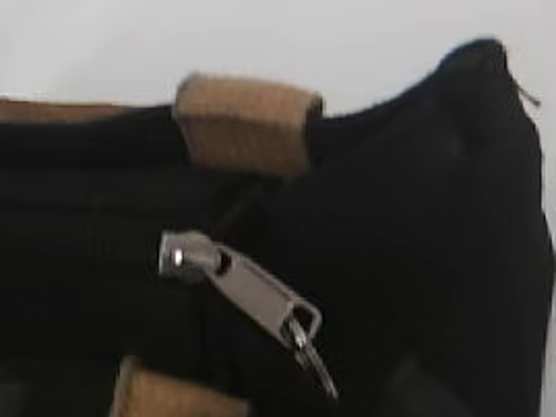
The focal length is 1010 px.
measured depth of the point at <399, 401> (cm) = 11.0
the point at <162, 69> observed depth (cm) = 40.7
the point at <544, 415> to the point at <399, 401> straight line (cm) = 23.8
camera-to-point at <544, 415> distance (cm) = 33.2
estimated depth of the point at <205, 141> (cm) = 21.0
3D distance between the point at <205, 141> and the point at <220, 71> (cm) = 19.7
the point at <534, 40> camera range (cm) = 38.6
